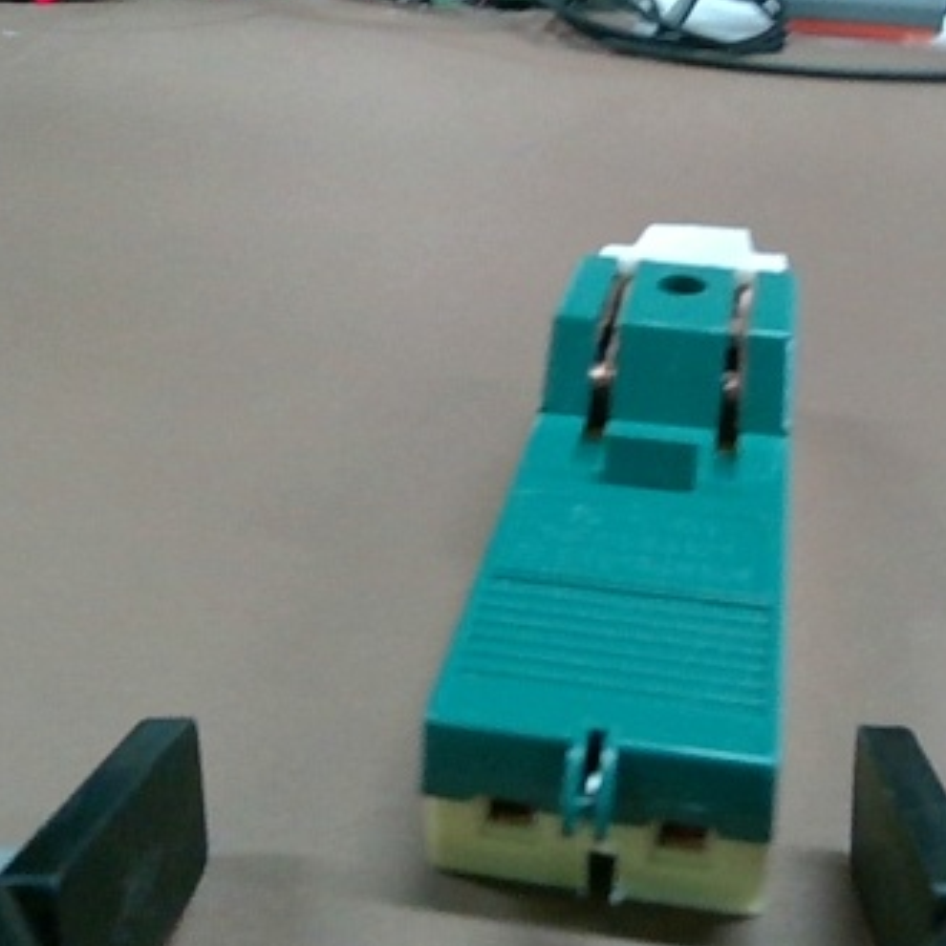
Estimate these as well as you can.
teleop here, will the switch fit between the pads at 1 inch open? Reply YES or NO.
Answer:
NO
